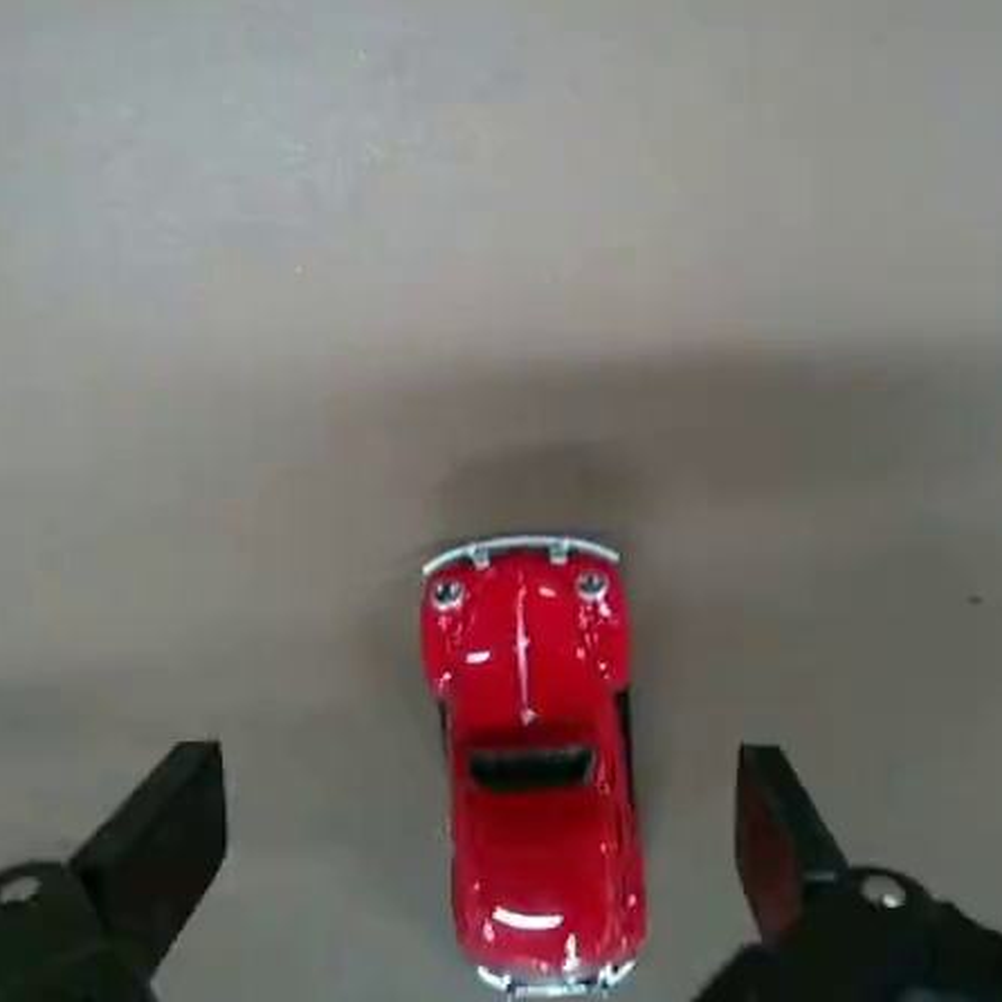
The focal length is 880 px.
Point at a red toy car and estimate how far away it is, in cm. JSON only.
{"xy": [529, 755], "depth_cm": 17.6}
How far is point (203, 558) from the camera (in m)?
0.205
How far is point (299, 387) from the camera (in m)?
0.195
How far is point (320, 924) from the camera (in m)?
0.227
